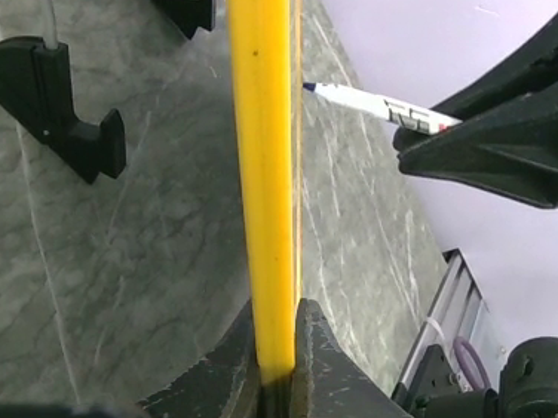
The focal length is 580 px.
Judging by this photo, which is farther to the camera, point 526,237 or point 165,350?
point 526,237

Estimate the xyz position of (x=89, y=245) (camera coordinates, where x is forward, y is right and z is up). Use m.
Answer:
(0.271, -0.086, -0.017)

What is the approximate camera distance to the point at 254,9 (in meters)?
0.065

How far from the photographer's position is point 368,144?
1.927ft

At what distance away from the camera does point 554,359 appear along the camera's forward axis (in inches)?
15.17

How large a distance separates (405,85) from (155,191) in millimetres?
410

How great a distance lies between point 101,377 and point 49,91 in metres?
0.124

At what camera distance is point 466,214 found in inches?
26.24

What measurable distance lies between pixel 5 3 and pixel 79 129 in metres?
0.074

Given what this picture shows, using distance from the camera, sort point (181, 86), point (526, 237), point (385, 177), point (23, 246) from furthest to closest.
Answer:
point (526, 237)
point (385, 177)
point (181, 86)
point (23, 246)

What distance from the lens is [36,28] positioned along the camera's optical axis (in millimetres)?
292

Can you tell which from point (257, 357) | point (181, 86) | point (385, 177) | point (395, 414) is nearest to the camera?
point (395, 414)

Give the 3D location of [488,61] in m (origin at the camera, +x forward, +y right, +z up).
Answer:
(0.605, 0.221, 0.155)

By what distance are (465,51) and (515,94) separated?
1.252 ft

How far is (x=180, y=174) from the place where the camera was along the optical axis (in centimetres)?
33.9

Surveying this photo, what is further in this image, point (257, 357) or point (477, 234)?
point (477, 234)

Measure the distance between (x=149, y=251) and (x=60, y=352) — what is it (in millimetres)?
74

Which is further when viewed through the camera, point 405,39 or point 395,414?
point 405,39

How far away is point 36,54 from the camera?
0.241 m

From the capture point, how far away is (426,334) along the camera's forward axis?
53.4 centimetres

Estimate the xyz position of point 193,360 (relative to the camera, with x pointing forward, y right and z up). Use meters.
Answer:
(0.295, -0.043, -0.078)

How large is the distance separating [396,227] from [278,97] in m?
0.513

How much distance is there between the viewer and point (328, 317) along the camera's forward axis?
1.354 feet
